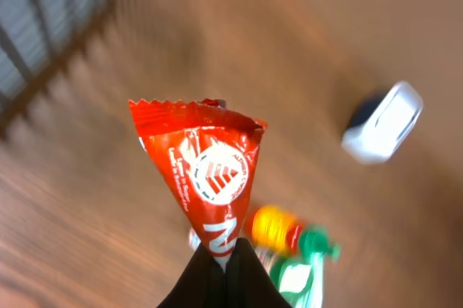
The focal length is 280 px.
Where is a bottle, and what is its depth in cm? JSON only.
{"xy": [279, 232], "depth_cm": 36.9}
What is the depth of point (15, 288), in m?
0.337
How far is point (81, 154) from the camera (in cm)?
37.1
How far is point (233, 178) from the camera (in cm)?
7.4
